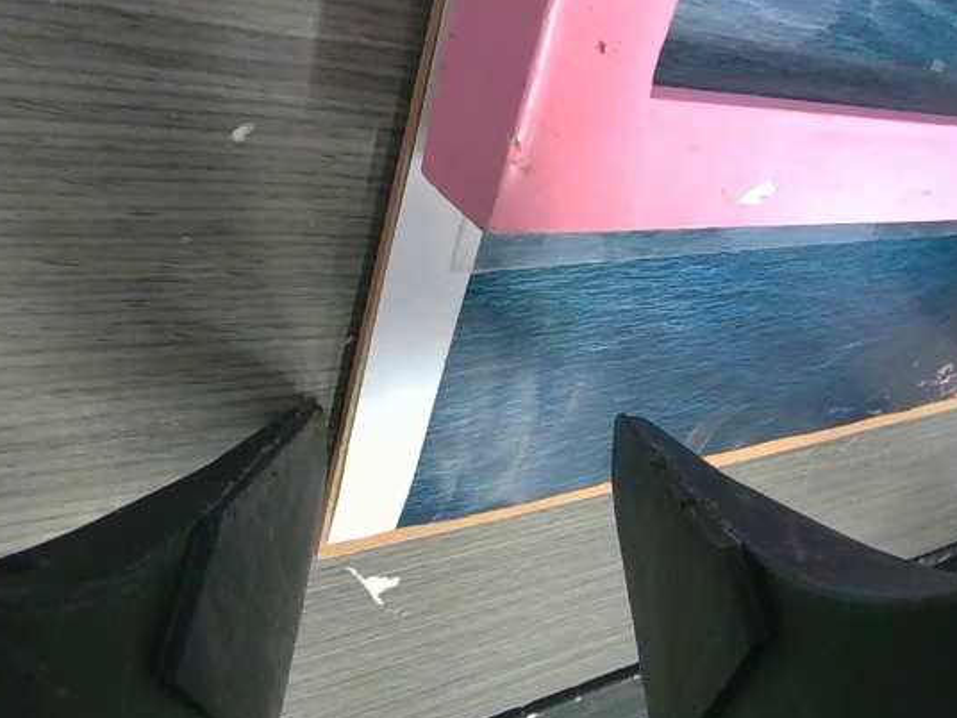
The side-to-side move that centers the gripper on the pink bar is 1.4 cm right.
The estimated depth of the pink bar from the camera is 10.0 cm.
